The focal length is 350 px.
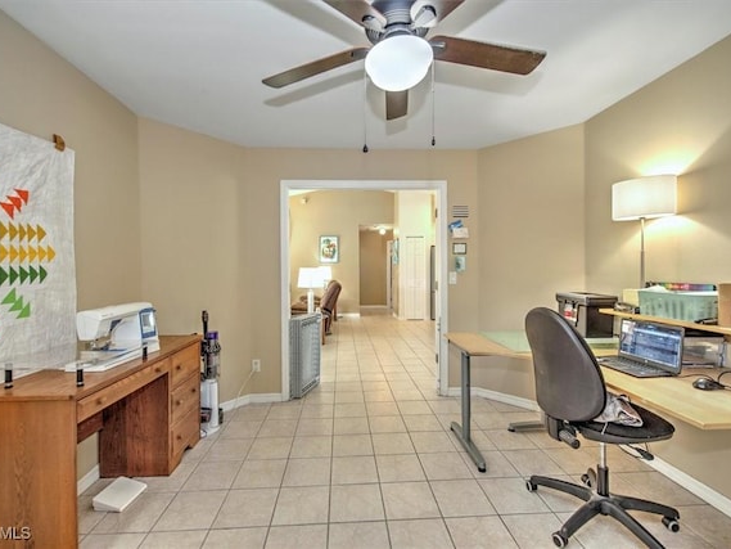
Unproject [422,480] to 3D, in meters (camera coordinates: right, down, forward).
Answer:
(0.34, 1.26, 2.16)

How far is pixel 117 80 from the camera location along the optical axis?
85.5 inches

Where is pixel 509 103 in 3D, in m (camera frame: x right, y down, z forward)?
(1.04, -1.24, 2.58)

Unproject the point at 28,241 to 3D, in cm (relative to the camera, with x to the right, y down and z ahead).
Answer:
(-166, -16, 166)

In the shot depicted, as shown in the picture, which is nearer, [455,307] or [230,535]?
[230,535]

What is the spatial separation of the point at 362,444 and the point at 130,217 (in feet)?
7.98

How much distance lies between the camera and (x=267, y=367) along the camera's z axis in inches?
135

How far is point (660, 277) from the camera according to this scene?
234cm

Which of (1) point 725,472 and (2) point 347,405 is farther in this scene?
(2) point 347,405

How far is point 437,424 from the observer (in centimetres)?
291

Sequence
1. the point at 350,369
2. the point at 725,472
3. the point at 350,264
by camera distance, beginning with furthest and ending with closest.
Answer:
the point at 350,264, the point at 350,369, the point at 725,472

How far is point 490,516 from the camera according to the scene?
1860mm

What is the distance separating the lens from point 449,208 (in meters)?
3.50

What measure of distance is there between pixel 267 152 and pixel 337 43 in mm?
1713

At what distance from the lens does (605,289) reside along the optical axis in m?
2.83

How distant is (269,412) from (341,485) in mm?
1295

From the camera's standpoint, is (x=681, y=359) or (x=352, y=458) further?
(x=352, y=458)

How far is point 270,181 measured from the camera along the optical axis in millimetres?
3390

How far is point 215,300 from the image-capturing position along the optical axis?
3108 mm

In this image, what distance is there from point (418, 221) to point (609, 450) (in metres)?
6.45

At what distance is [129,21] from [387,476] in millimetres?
2849

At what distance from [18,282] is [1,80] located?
0.94 m

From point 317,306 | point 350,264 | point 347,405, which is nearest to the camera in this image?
point 347,405
